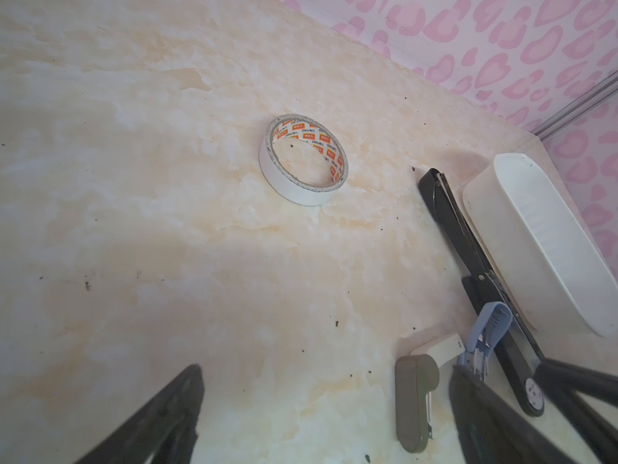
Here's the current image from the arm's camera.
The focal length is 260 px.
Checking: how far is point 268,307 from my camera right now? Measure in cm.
About 20.9 centimetres from the camera.
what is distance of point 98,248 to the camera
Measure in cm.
Roughly 18.2 centimetres from the viewpoint.
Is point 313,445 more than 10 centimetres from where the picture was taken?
Yes
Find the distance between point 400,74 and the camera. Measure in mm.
It's about 478 millimetres away.
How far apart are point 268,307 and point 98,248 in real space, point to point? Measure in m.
Straight line: 0.121 metres.
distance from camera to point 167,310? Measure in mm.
About 183 millimetres.
